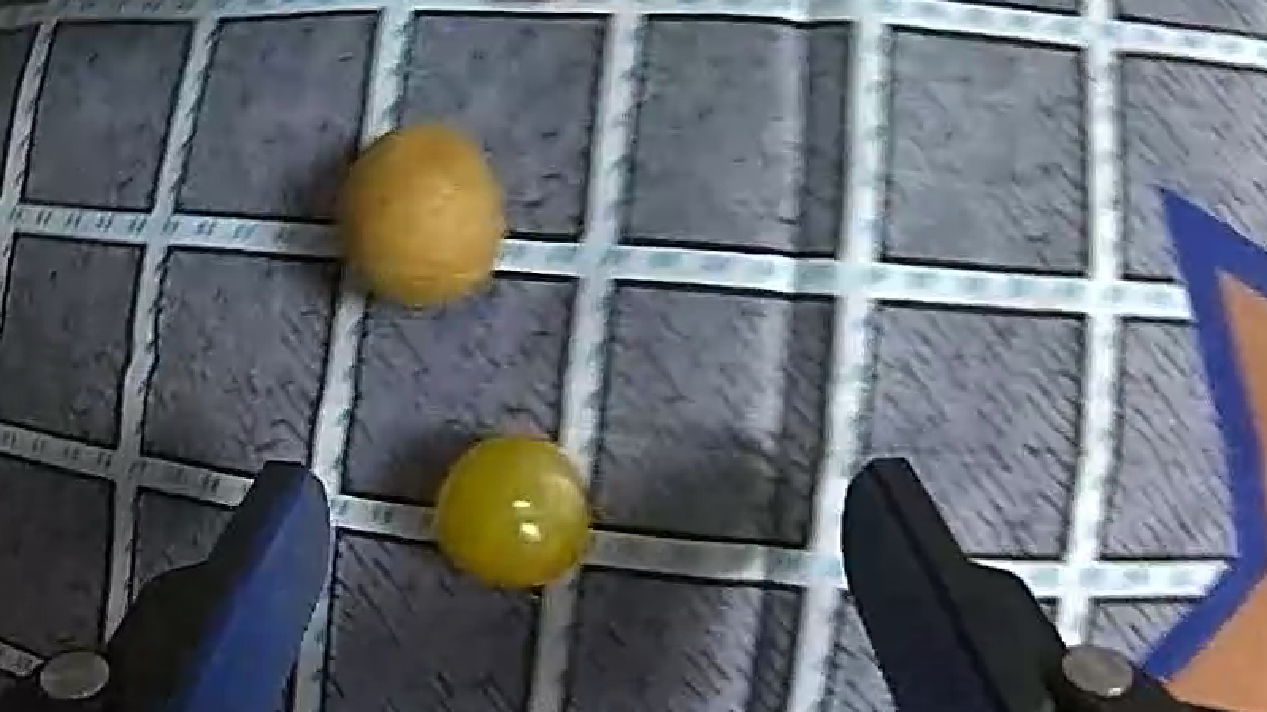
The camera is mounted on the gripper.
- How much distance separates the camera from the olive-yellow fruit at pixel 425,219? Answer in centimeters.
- 13.3 centimeters
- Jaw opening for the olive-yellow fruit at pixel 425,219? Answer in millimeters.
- 23 millimeters
